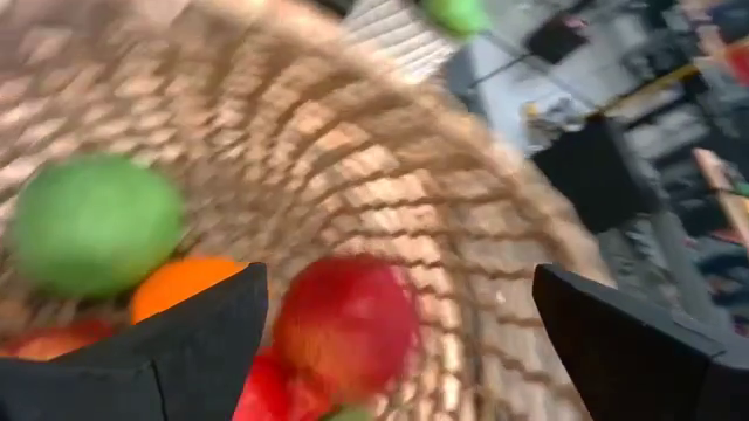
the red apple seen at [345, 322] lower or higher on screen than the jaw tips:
lower
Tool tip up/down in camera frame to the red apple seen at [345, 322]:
down
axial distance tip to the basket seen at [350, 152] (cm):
17.3
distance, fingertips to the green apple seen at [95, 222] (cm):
17.6
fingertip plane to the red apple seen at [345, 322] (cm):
9.2
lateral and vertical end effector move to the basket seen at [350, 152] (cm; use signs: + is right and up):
[-2.6, +0.0]
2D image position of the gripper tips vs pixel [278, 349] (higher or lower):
higher
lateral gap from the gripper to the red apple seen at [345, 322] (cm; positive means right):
-2.6
